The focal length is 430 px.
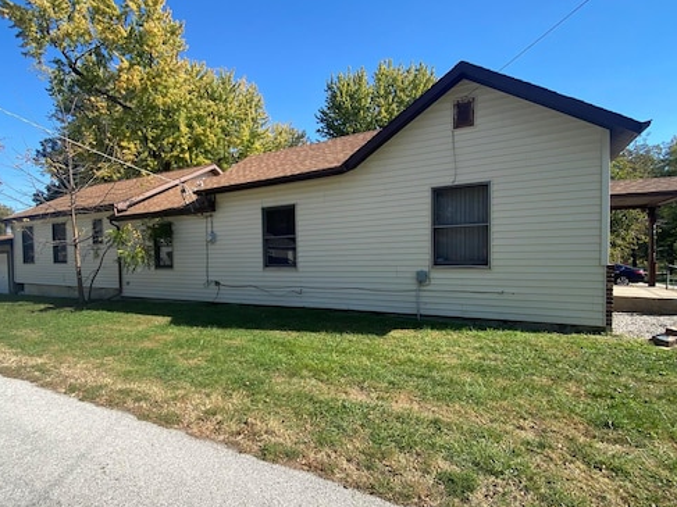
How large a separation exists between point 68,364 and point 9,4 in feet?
71.7

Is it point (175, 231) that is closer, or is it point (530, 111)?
point (530, 111)

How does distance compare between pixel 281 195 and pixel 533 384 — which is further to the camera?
pixel 281 195

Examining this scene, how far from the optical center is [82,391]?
477 cm

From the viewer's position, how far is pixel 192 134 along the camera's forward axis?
23491 mm

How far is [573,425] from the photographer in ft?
12.4

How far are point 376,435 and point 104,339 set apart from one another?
19.9ft

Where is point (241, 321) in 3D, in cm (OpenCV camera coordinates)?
(-212, 147, 906)

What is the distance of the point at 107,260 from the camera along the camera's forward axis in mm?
14698

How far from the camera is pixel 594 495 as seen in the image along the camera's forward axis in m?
2.77

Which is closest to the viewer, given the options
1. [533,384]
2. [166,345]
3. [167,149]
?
[533,384]

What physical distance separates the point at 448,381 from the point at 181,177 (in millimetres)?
13430

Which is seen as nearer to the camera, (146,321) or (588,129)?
(588,129)

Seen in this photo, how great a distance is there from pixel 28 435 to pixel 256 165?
999cm

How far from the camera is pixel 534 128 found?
7.84 metres

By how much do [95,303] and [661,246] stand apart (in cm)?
3827

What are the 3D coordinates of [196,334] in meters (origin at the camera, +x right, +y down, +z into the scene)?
(-2.68, 1.52, 7.84)

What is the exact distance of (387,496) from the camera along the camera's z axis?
8.99 feet

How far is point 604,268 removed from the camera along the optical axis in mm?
7401

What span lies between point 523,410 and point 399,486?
1825 millimetres

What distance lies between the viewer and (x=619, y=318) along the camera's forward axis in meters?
8.69

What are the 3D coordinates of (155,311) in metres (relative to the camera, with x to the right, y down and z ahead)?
(-4.85, 1.54, 10.89)

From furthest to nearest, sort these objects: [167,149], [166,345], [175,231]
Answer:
[167,149], [175,231], [166,345]
